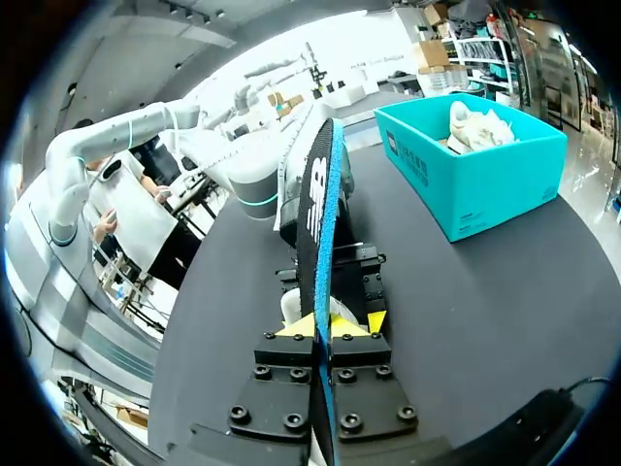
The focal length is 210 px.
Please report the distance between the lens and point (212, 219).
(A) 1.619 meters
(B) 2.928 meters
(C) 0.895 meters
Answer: (B)
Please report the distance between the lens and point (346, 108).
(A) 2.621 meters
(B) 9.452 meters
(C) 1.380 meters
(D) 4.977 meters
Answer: (C)
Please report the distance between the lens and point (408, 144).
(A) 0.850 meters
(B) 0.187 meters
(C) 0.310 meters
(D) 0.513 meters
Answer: (C)
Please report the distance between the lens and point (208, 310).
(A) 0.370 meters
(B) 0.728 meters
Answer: (A)
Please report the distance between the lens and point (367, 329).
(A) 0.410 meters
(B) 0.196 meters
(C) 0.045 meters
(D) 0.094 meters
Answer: (B)
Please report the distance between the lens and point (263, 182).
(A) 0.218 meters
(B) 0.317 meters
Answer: (B)
